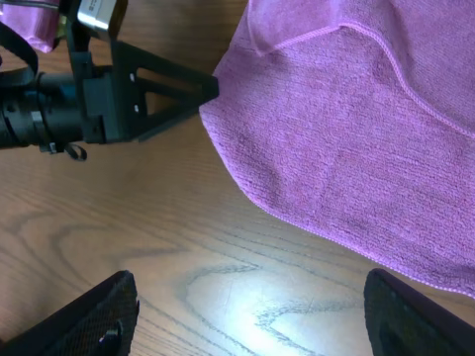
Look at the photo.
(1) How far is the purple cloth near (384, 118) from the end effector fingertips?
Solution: Around 222 millimeters, I'd say.
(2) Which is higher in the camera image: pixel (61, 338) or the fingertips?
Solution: In the camera image, the fingertips appear higher than pixel (61, 338).
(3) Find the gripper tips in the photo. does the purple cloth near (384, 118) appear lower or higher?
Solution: The purple cloth near (384, 118) is higher in the photo.
